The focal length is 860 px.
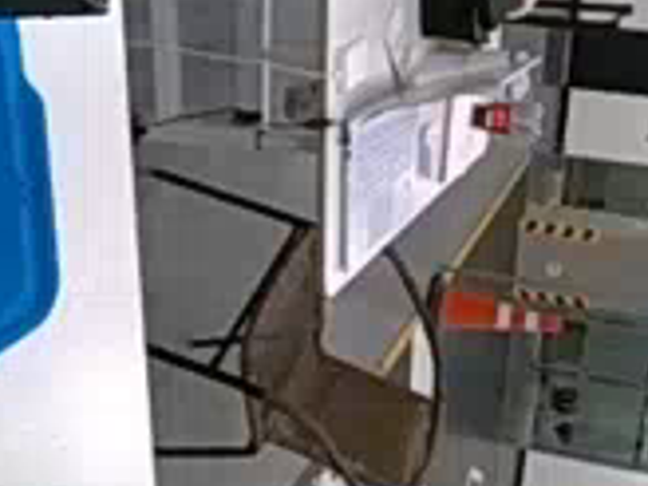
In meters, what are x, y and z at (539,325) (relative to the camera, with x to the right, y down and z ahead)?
(1.319, 0.508, 5.106)

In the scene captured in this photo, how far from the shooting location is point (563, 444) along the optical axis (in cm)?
963.5

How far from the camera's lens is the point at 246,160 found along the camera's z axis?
2.605 metres

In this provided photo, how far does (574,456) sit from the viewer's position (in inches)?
373.41

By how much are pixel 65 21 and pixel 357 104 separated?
0.729 m

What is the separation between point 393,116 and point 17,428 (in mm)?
950

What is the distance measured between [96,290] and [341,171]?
643mm

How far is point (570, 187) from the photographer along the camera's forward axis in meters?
9.957

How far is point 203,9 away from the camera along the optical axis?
7.399 ft

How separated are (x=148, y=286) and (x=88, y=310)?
1.582 meters

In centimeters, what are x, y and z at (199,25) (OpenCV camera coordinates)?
(-31.1, -55.6, 224.4)

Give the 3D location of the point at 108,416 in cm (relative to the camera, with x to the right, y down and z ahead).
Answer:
(-16.3, 13.5, 67.7)

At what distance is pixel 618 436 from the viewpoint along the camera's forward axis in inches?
373.31

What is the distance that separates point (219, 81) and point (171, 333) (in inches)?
27.37

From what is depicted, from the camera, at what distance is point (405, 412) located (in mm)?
2088

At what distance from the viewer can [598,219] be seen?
815.3 cm

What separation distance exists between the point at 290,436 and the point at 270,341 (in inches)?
11.29

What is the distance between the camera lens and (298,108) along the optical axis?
1.675m
